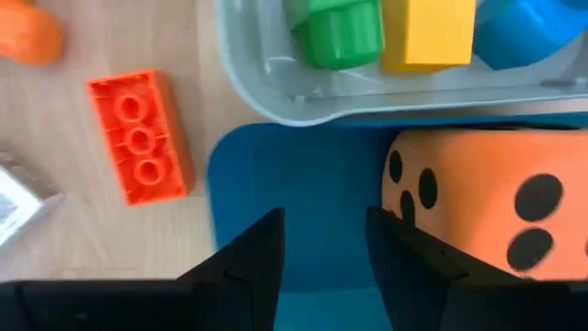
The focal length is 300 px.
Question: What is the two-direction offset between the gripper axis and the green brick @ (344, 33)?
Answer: 6 millimetres right, then 63 millimetres up

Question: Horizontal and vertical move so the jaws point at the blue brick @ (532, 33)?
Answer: 95 millimetres right, then 65 millimetres up

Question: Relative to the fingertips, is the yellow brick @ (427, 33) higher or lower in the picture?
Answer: Higher

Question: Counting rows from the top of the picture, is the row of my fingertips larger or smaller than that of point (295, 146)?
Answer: Larger

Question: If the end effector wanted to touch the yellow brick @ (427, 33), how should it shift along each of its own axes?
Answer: 47 millimetres right, then 65 millimetres up, then 46 millimetres forward

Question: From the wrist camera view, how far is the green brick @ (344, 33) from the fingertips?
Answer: Around 65 millimetres

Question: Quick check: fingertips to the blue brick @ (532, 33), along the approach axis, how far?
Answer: Around 48 millimetres

